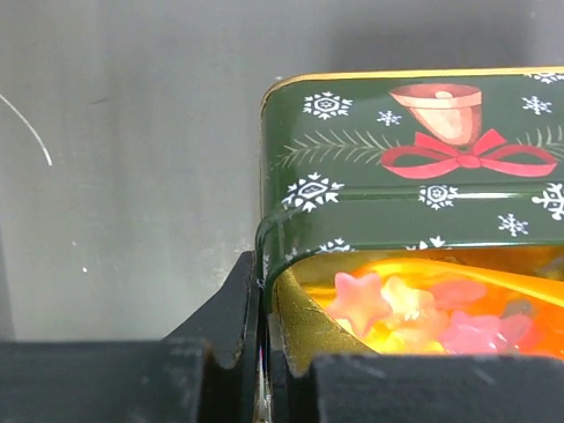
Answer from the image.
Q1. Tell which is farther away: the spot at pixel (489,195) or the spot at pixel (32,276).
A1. The spot at pixel (32,276).

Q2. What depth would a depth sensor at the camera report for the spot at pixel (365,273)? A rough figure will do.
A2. 171 millimeters.

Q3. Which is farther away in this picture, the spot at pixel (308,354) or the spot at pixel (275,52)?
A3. The spot at pixel (275,52).

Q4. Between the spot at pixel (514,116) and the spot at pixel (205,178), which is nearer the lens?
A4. The spot at pixel (514,116).

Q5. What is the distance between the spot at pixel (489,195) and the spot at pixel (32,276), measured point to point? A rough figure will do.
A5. 219 millimeters.

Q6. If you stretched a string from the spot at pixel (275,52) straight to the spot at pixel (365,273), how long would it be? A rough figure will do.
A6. 107 millimeters.

